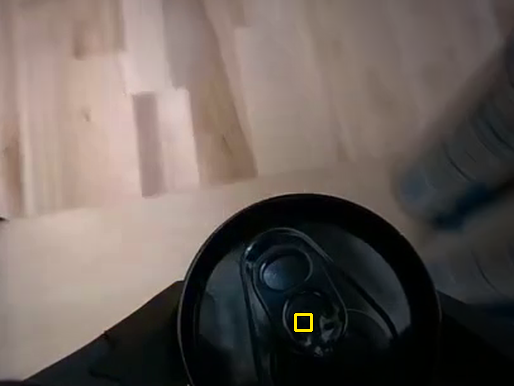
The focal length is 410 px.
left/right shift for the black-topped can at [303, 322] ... 0.004 m to the left
